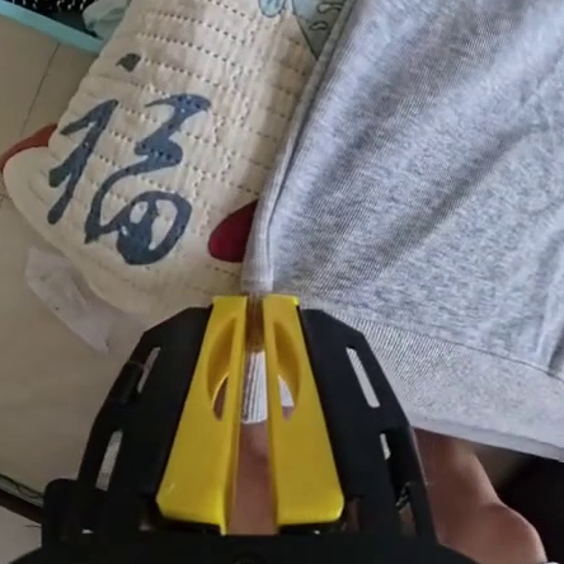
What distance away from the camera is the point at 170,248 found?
0.616 ft

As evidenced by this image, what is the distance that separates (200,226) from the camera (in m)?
0.185

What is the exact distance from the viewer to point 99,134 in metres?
0.179

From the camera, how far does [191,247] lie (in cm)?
18.8

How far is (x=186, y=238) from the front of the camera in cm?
18.6

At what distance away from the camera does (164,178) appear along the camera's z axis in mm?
176
